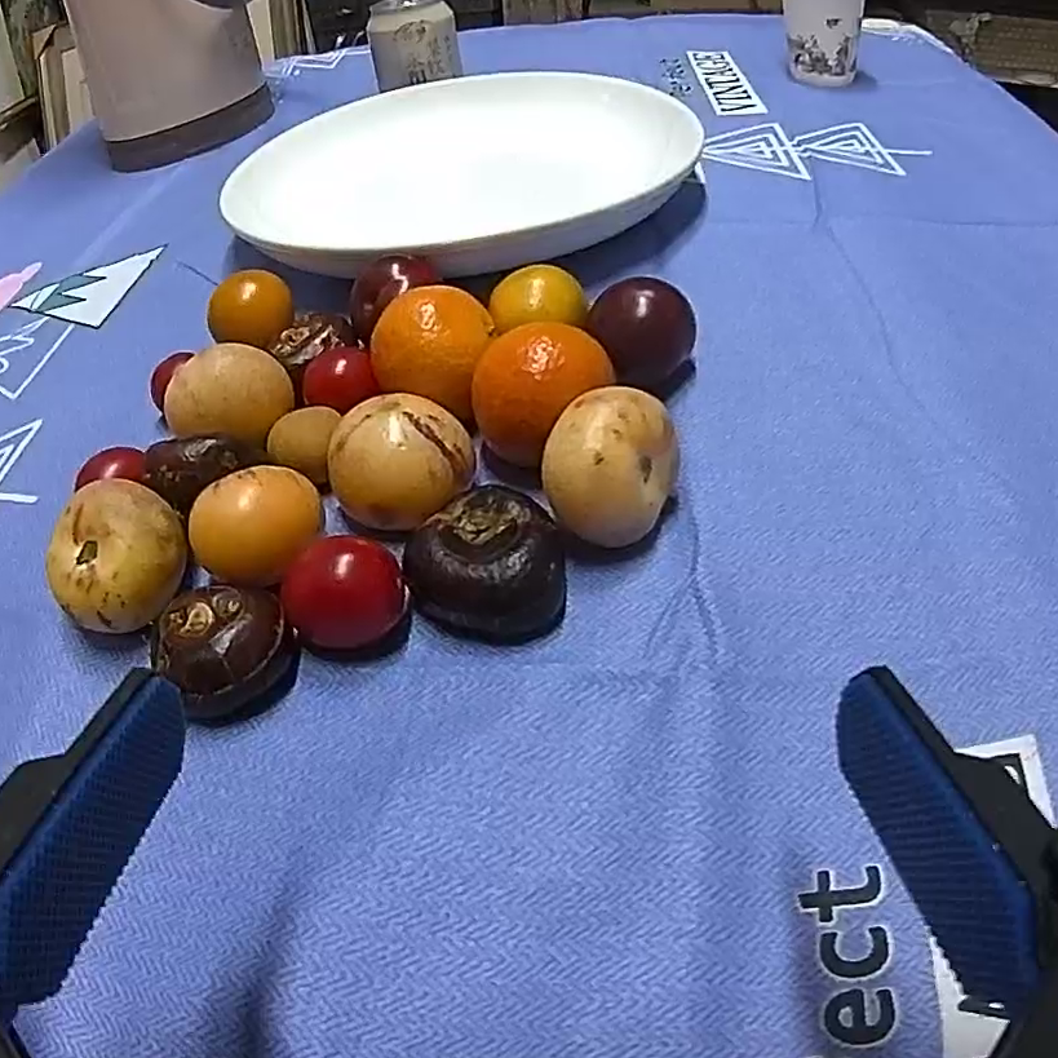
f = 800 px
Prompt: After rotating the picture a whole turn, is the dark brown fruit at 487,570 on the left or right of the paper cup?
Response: left

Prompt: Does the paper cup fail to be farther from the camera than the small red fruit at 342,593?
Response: no

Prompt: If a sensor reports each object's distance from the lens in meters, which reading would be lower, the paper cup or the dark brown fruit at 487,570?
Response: the dark brown fruit

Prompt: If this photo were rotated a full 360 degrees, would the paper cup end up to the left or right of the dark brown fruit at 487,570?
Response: right

